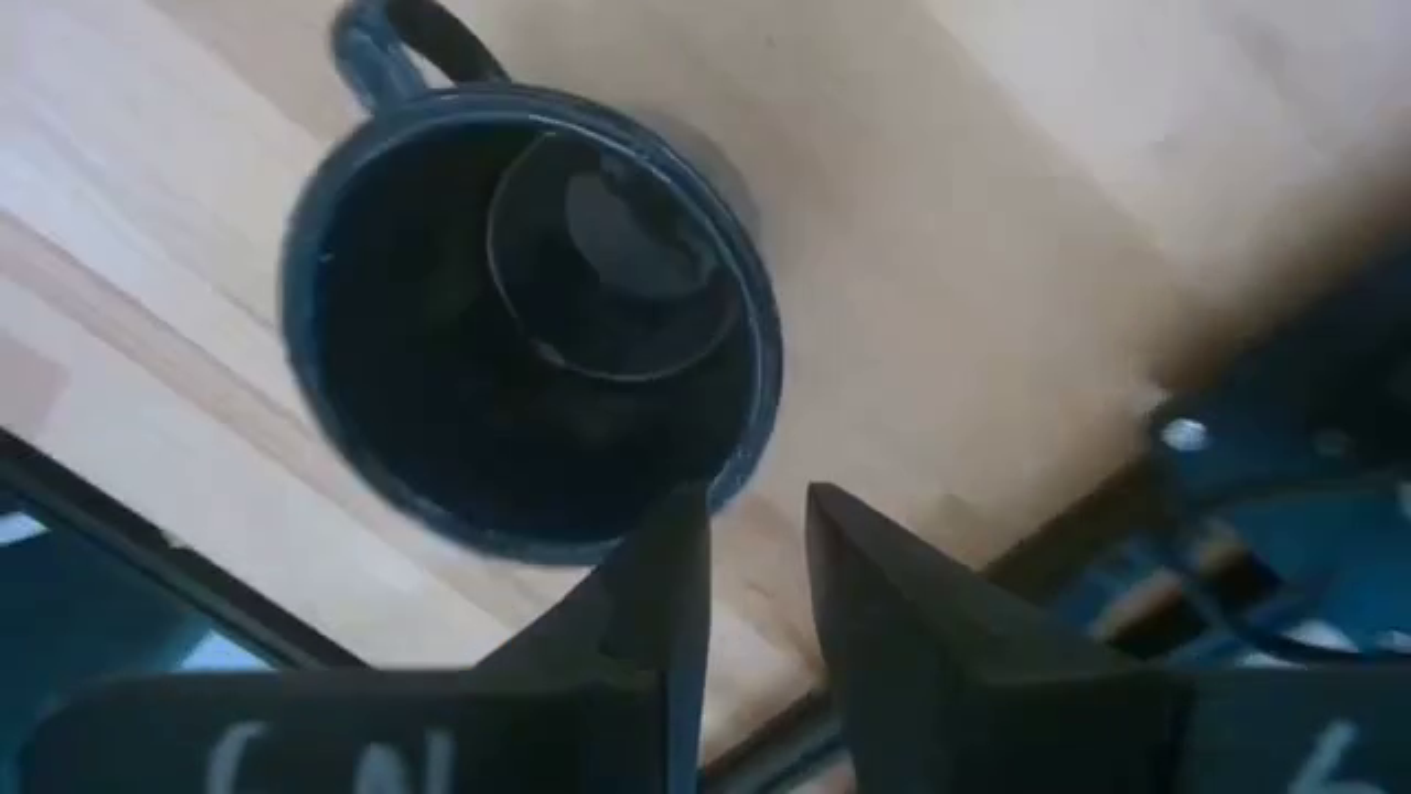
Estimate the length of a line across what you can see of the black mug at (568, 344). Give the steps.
Physical size ≈ 10.2 cm
Edges: (305, 190), (758, 456)
Size in the image = sqrt((758 - 305)^2 + (456 - 190)^2) = 525 px
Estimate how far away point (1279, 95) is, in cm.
18.4
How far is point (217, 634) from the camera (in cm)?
31.5
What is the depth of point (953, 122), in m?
0.20
